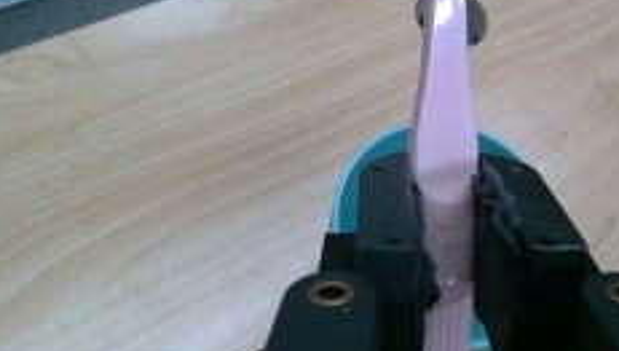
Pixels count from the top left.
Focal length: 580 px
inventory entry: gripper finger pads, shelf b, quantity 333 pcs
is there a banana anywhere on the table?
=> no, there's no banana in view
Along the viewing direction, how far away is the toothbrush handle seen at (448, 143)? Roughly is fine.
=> 10cm
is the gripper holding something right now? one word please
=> yes
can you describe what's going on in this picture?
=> a black two-fingered gripper is holding a long, slim pink handle between its jaws. below it there's a round teal container sitting on a light wood-grain surface, and a bit of something dark grey shows in the top left corner.
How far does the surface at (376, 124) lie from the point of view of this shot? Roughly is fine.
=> 34cm
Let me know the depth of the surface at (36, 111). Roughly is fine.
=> 33cm
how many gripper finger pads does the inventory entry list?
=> the entry lists 333 pcs of gripper finger pads.
